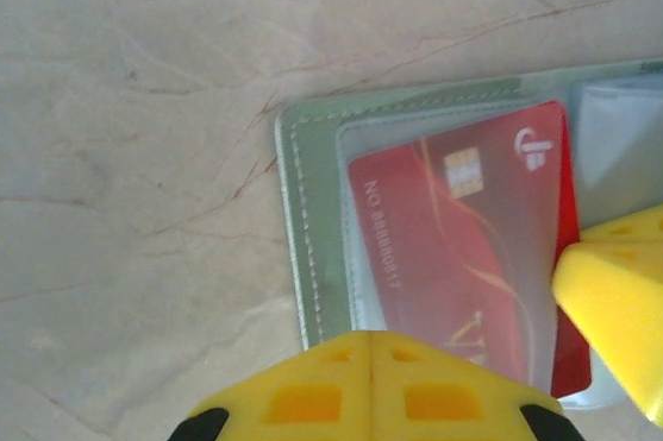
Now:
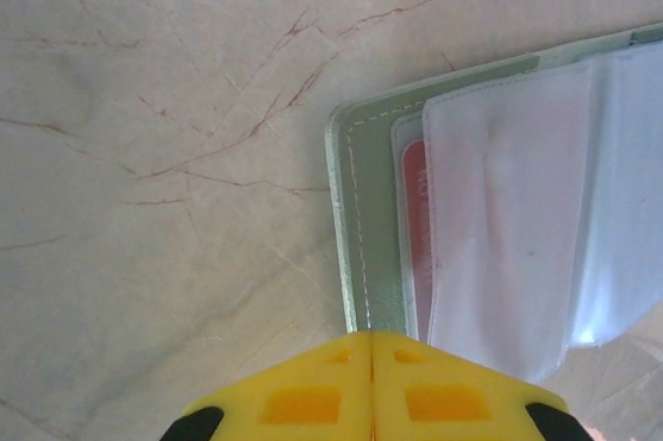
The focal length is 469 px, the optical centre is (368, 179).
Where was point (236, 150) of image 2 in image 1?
[222, 210]
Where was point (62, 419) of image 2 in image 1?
[98, 418]
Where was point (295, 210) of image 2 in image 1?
[280, 257]
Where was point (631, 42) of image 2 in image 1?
[641, 71]
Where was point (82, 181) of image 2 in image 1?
[102, 240]
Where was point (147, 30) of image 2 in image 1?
[142, 125]
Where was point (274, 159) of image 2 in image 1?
[256, 216]
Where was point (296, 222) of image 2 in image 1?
[282, 267]
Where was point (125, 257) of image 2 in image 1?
[138, 296]
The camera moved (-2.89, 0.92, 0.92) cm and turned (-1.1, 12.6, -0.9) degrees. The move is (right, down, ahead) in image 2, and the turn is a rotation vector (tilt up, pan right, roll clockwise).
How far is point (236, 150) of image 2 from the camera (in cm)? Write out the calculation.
Same point in image 1: (222, 210)
Lens distortion: small
Corrected for the turn = (222, 210) rotated by (1.1, -12.6, 0.9) degrees = (98, 200)
Disparity in x = 98 - 236 = -138 px
Pixels from centre = 98 - 368 = -270 px
Depth = (focal length * move right - pixels from centre * move ahead) / disparity = (469 * (-2.89) - (-270) * 0.92) / (-138) = (-1355.41 - (-248.4)) / (-138) = -1107.01 / (-138) = 8.0 cm
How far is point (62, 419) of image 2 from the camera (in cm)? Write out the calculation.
Same point in image 1: (98, 418)
Lens distortion: small
Corrected for the turn = (98, 418) rotated by (1.1, -12.6, 0.9) degrees = (-63, 442)
Disparity in x = -63 - 62 = -125 px
Pixels from centre = -63 - 368 = -431 px
Depth = (focal length * move right - pixels from centre * move ahead) / disparity = (469 * (-2.89) - (-431) * 0.92) / (-125) = (-1355.41 - (-396.52)) / (-125) = -958.89 / (-125) = 7.7 cm
